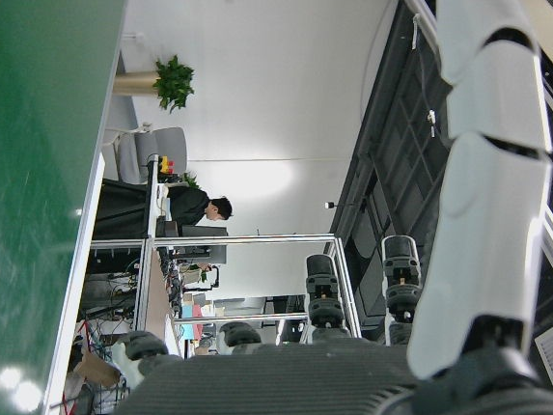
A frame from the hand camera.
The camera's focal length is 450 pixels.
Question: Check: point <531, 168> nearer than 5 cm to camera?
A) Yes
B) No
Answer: B)

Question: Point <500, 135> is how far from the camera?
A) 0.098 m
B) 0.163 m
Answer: A)

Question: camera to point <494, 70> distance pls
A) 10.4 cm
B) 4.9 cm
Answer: A)

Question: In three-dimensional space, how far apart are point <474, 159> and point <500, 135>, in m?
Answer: 0.007 m

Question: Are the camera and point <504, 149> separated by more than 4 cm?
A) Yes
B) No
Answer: A)

